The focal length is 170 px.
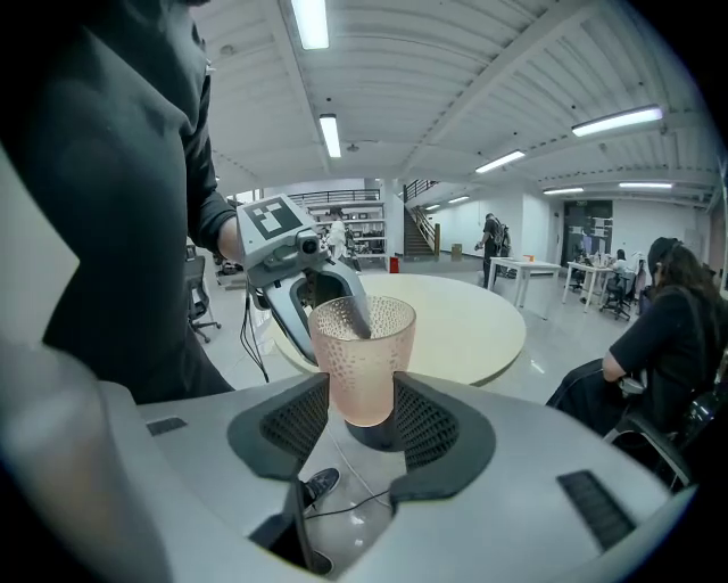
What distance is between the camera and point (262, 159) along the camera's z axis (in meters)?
2.84

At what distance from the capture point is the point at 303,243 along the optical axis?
182mm

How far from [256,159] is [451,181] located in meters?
4.80

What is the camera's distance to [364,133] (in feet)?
7.85

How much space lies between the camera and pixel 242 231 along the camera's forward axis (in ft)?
0.50

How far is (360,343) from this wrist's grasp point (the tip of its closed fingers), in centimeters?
1.9

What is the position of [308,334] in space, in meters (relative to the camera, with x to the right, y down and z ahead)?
(-0.050, 0.046, 0.158)

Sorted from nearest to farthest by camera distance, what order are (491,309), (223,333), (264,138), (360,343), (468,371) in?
1. (360,343)
2. (468,371)
3. (491,309)
4. (223,333)
5. (264,138)

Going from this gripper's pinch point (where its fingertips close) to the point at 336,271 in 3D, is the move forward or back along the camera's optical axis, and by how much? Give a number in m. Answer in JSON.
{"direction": "forward", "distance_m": 0.102}

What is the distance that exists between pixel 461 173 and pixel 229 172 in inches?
226.32

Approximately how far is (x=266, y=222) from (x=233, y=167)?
4.40 meters

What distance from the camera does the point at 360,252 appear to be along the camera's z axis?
4266mm

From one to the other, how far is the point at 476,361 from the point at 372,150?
397.5 centimetres

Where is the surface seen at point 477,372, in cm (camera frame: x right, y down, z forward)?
(23.9, 17.7, 29.2)

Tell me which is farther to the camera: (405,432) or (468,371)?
(468,371)

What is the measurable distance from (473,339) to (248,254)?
519mm

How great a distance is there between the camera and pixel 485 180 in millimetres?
3741

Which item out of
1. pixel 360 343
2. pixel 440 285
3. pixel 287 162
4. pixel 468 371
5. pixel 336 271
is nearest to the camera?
pixel 360 343

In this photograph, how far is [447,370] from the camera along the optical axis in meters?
0.31

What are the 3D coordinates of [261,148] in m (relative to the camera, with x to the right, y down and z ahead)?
(-1.849, -2.564, 2.409)

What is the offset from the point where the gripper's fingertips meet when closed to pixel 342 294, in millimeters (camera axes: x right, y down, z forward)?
(-15, -44, 105)

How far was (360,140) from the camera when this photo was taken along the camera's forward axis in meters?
2.60

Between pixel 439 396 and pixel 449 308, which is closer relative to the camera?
pixel 439 396

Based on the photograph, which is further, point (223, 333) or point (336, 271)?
point (223, 333)

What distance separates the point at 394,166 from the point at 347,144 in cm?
167.5

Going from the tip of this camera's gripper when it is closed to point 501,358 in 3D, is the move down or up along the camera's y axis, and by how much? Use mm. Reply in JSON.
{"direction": "down", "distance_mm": 114}

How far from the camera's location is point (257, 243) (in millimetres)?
156
